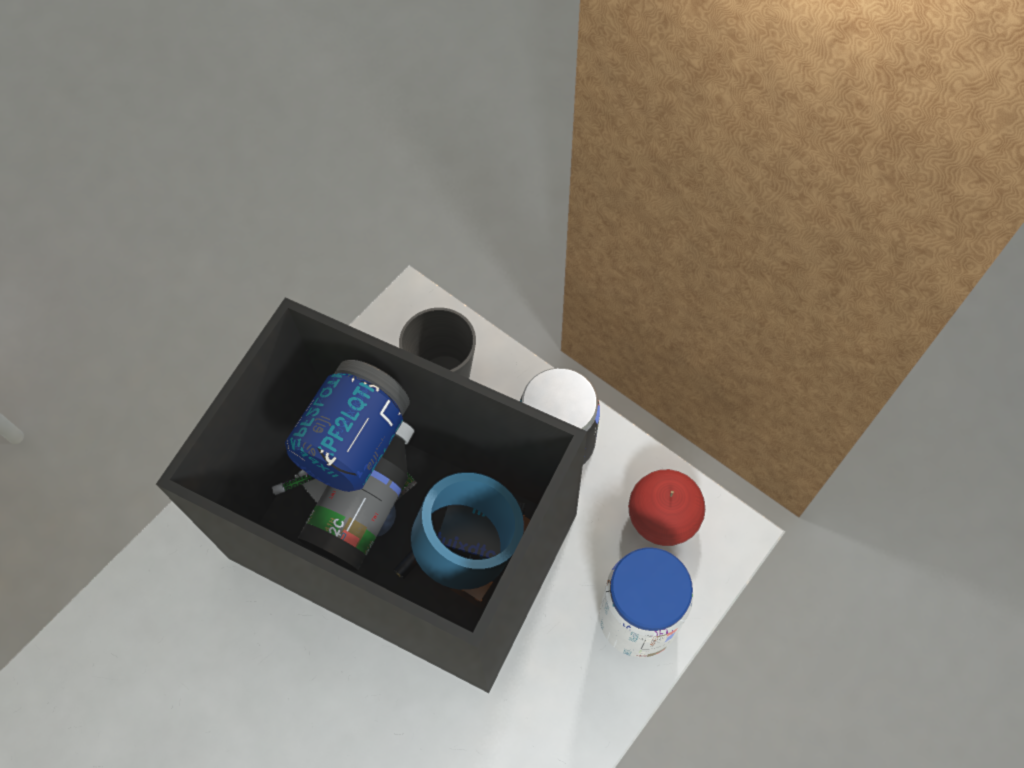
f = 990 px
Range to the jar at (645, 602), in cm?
86.4

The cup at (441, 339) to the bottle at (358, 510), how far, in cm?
26.2

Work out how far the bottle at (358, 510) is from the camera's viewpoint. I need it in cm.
88.6

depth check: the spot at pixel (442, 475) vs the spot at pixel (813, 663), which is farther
spot at pixel (813, 663)

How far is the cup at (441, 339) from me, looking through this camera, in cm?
108.4

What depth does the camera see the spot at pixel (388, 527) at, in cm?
99.6

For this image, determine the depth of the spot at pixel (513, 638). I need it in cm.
95.4

